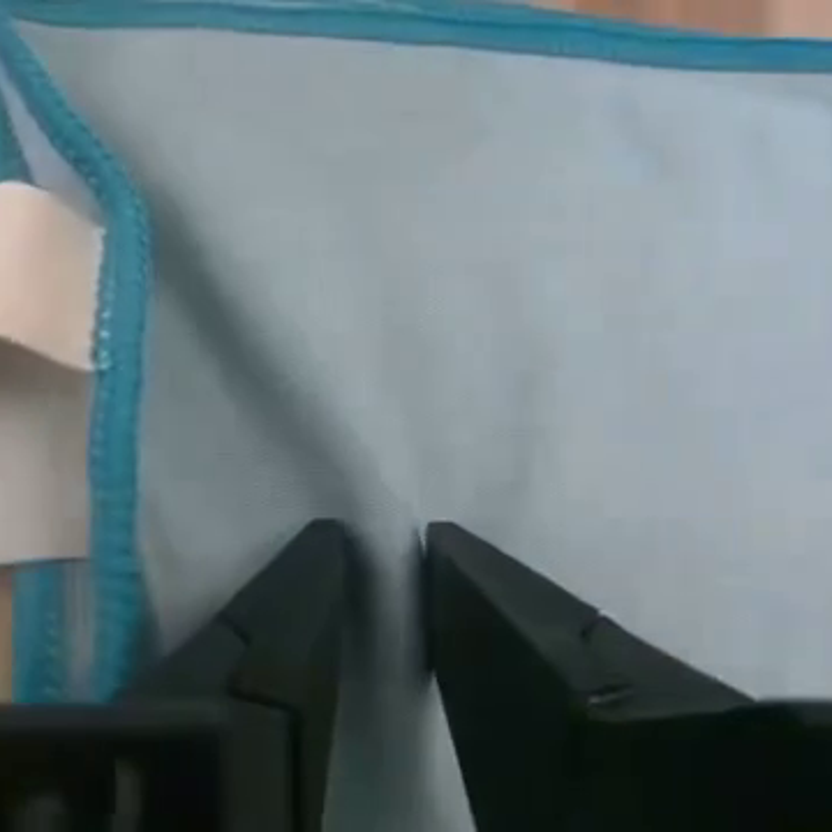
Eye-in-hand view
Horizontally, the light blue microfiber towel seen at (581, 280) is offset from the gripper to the right.
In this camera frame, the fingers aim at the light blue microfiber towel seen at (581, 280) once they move up.
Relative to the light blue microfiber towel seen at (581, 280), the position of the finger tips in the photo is lower.
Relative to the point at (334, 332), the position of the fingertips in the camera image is lower.
